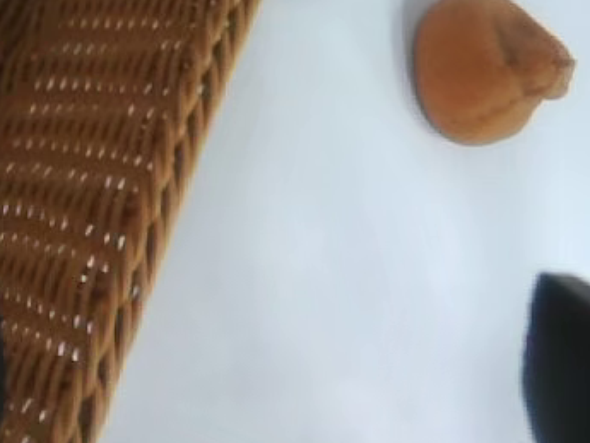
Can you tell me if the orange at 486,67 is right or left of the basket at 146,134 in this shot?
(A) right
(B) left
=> A
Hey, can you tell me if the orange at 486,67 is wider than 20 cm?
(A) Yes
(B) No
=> B
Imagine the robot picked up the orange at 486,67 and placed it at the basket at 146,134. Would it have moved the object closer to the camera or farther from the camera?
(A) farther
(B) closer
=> B
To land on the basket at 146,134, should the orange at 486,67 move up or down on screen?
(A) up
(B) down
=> B
